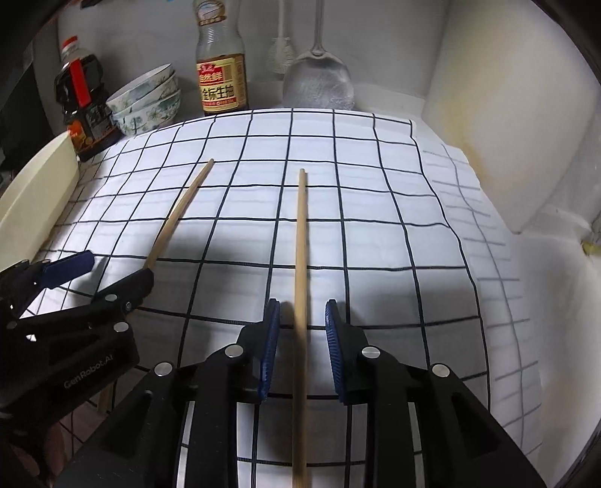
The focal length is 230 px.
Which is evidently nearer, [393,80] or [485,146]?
[485,146]

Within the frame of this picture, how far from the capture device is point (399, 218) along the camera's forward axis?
16.8 cm

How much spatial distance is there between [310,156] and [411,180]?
102 mm

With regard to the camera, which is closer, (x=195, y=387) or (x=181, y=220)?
(x=195, y=387)

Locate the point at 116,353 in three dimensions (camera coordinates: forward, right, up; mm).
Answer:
(63, -73, -38)

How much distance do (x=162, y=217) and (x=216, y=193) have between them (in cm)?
5.2

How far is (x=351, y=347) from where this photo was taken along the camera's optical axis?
83mm

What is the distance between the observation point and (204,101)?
239mm

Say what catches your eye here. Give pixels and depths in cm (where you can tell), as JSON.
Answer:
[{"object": "oil jug", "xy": [83, 101]}, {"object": "soy sauce bottle", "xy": [222, 83], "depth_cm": 21.6}, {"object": "checked cloth", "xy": [338, 180], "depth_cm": 19.3}, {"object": "spatula", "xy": [319, 86], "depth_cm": 23.0}]

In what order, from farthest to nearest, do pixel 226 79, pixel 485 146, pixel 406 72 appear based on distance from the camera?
pixel 406 72 → pixel 226 79 → pixel 485 146

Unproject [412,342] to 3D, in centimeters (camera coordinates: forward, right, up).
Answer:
(11.6, 6.4, -5.0)

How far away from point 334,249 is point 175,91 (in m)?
0.325

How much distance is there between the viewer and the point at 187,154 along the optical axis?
21.6cm

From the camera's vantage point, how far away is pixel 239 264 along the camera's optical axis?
0.478 feet

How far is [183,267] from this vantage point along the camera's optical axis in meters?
0.143

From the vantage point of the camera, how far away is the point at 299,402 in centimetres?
10.0

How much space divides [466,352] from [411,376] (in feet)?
0.255

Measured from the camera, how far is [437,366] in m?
0.064
